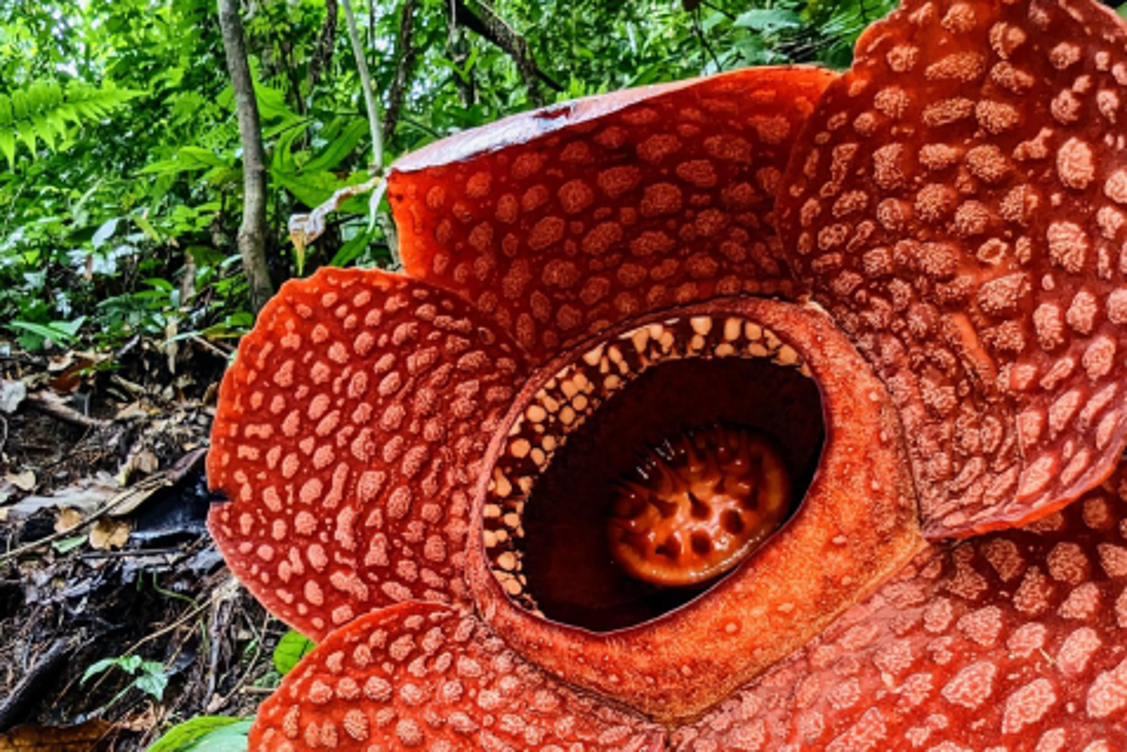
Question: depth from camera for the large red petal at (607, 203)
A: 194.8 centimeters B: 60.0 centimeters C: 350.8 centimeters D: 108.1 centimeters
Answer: B

